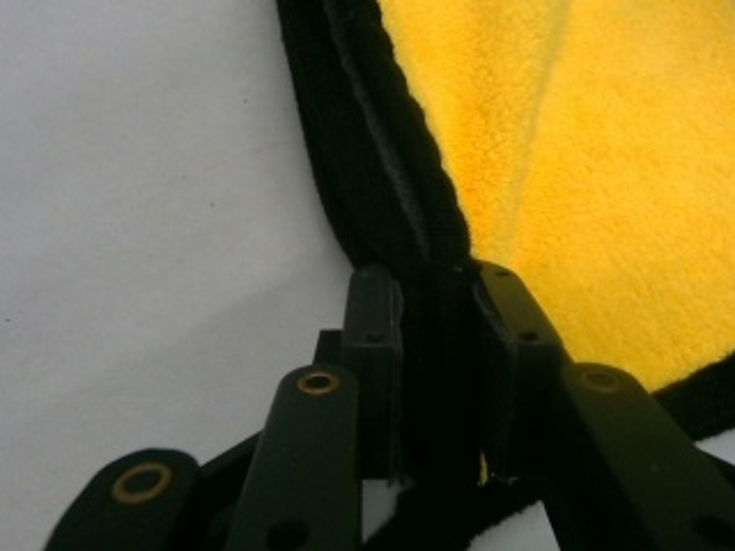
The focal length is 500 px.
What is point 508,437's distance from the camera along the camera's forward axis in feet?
0.25

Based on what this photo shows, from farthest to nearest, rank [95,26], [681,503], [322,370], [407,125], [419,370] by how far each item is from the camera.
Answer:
[95,26], [407,125], [419,370], [322,370], [681,503]

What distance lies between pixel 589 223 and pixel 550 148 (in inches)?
0.86

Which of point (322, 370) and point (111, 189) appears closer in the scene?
point (322, 370)

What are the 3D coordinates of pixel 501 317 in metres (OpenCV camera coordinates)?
(0.022, 0.007, 0.079)

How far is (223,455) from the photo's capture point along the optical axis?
0.221 feet

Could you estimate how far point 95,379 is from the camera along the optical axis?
0.340 ft

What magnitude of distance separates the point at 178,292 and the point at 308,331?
0.03 metres

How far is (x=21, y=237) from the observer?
0.11m

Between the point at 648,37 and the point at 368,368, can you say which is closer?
the point at 368,368

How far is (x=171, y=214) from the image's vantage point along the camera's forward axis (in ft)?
0.39

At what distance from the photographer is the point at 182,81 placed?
0.435ft

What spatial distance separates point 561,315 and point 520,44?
7.3 cm

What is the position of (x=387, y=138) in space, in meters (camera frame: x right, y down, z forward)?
(0.004, -0.031, 0.113)

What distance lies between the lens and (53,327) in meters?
0.11

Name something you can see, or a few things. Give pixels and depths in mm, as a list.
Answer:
- cloth (628, 173): 129 mm

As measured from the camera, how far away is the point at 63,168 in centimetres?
11.8

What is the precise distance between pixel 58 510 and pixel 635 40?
18.9 cm
